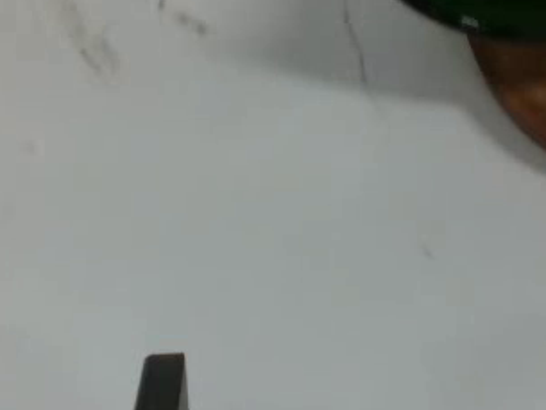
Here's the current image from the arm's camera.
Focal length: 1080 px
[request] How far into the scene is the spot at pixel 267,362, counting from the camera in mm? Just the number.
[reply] 349
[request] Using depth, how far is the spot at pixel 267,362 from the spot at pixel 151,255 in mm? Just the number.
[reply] 57
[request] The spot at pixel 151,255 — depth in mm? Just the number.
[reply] 370
